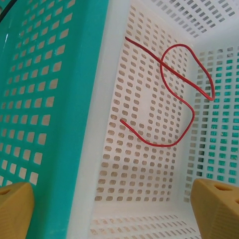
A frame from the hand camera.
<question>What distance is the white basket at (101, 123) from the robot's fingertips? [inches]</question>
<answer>Close to 1.3 inches.</answer>
